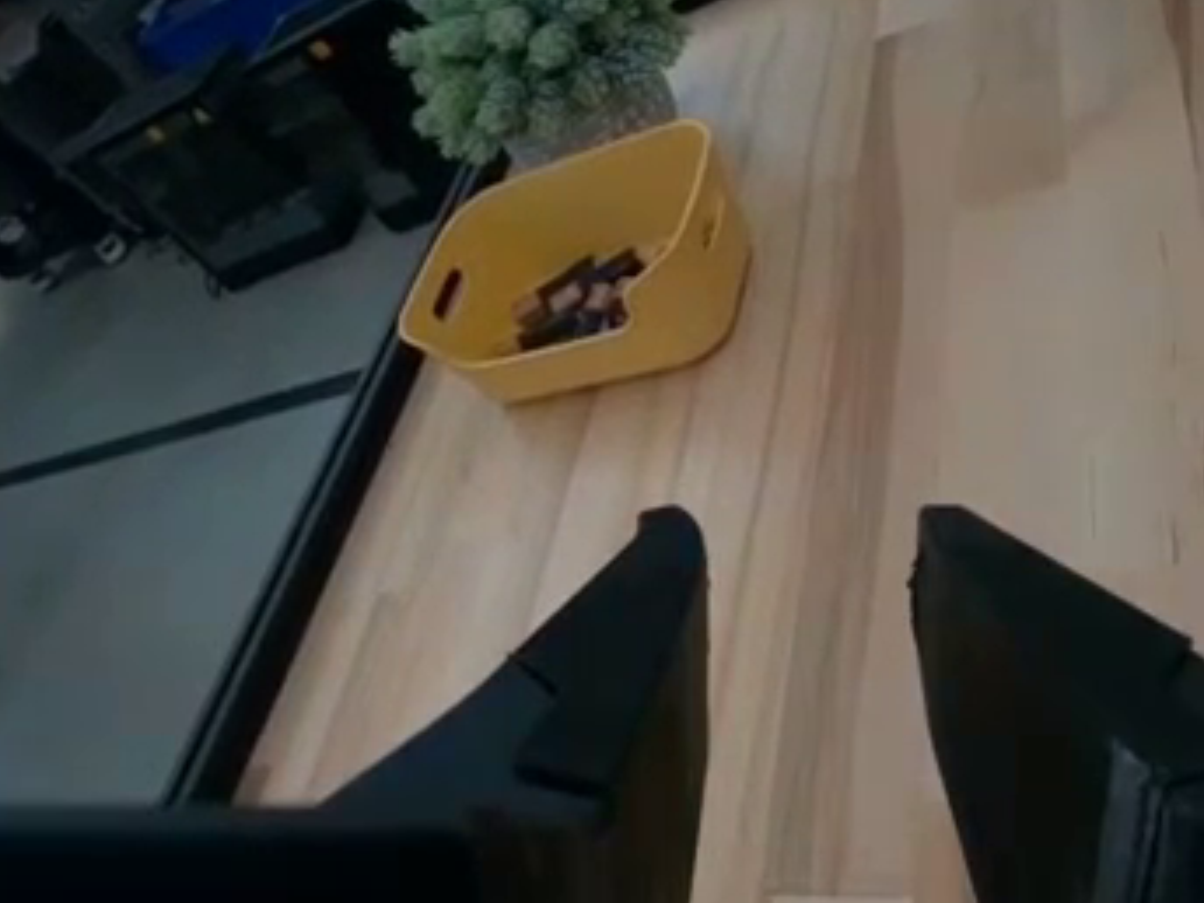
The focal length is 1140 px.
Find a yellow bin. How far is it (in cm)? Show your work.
Position in the image: (635, 194)
Edge pixels: (401, 335), (743, 221)
Apparent size = sqrt((743 - 401)**2 + (335 - 221)**2) = 360 px
Actual size ~ 16.5 cm
Depth = focal length * actual size / apparent size = 1140 * 16.5 / 360 = 52.2 cm
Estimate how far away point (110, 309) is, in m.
3.532
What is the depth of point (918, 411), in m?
0.400
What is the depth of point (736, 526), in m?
0.408
